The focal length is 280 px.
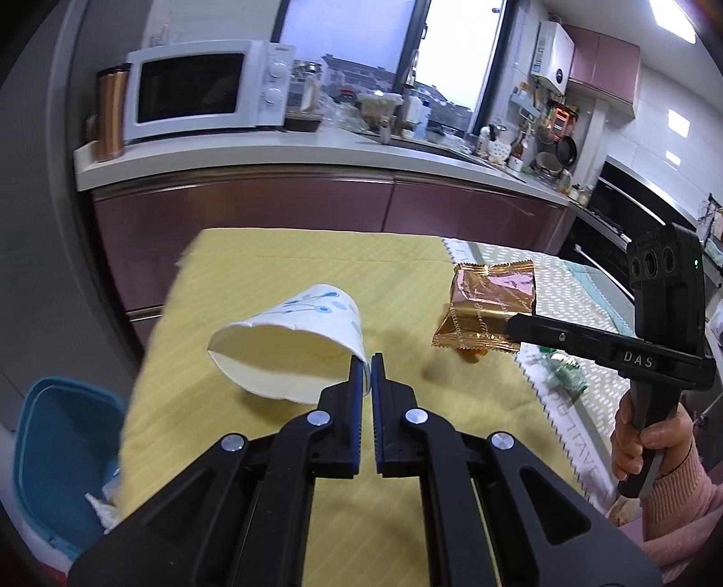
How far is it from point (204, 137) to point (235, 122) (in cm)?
9.0

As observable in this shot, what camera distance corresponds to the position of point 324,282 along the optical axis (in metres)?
0.30

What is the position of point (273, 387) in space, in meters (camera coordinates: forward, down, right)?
(0.132, 0.049, -0.046)

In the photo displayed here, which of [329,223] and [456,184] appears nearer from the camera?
[329,223]

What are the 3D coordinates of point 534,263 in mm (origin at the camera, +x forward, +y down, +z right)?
(479, -56, 337)

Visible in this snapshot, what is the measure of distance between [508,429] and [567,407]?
10.0 cm

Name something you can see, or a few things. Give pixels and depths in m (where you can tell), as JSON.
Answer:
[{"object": "blue bin", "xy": [59, 447]}, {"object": "white microwave", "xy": [206, 88], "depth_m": 0.458}, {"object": "paper cup", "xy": [294, 339], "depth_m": 0.141}]

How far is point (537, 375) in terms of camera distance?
0.843ft

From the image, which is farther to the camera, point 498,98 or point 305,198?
point 498,98

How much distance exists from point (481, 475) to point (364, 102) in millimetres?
1227

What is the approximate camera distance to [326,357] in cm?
14.0

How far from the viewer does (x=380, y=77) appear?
1.07 metres

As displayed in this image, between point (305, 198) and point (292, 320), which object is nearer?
point (292, 320)

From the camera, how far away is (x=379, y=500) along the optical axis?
0.462 feet

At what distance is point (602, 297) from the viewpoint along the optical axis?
0.48 metres

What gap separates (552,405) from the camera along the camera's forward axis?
0.738 feet

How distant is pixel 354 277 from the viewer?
32.2 cm

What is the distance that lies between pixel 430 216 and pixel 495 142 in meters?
1.15
